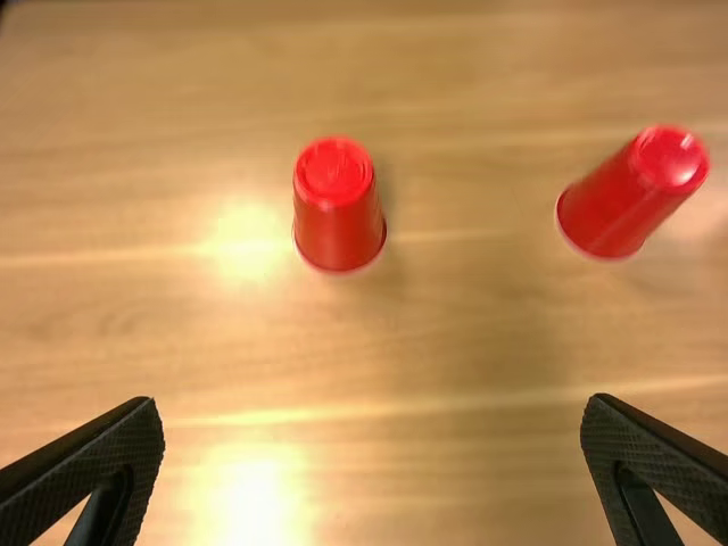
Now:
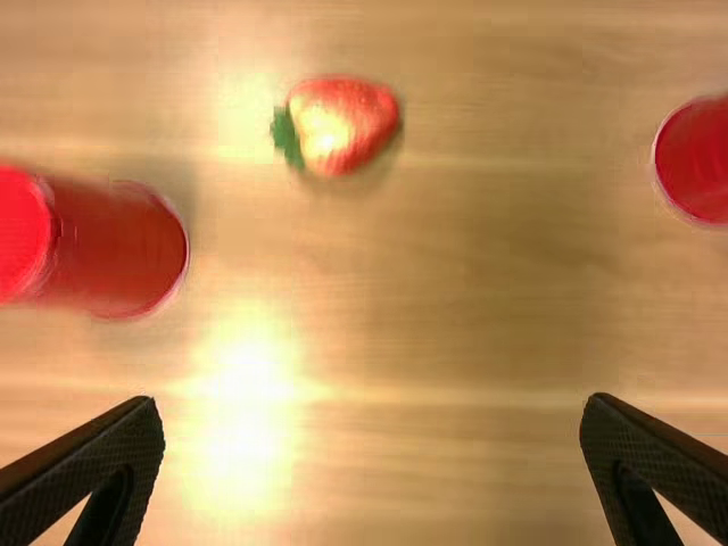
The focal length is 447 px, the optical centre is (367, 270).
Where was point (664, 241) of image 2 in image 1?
[579, 274]
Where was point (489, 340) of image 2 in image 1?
[465, 360]
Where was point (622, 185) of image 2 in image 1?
[540, 240]
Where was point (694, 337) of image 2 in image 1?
[619, 340]
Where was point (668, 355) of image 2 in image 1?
[603, 356]
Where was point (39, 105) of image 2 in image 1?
[130, 230]
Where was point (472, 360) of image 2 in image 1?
[454, 376]
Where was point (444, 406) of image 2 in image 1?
[438, 415]
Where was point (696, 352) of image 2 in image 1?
[624, 351]
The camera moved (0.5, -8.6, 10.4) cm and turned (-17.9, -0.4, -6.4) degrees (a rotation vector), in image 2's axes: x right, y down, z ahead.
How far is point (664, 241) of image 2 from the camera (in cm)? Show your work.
Same point in image 1: (579, 274)
Lens distortion: small
Without the rotation = (579, 274) rotated by (17.9, 0.4, 6.4) degrees = (597, 156)
Parallax in y = 156 − 241 = -85 px
Pixels from centre = 156 − 270 = -114 px
Depth = (focal length × move down − pixels from centre × move ahead) ÷ parallax = (447 × (-8.6) − (-114) × 10.4) ÷ (-85) = (-3844.2 − (-1185.6)) ÷ (-85) = -2658.6 ÷ (-85) = 31.3 cm
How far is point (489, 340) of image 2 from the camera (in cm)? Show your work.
Same point in image 1: (465, 360)
Lens distortion: small
Without the rotation = (465, 360) rotated by (17.9, 0.4, 6.4) degrees = (464, 230)
Parallax in y = 230 − 340 = -110 px
Pixels from centre = 230 − 270 = -40 px
Depth = (focal length × move down − pixels from centre × move ahead) ÷ parallax = (447 × (-8.6) − (-40) × 10.4) ÷ (-110) = (-3844.2 − (-416)) ÷ (-110) = -3428.2 ÷ (-110) = 31.2 cm
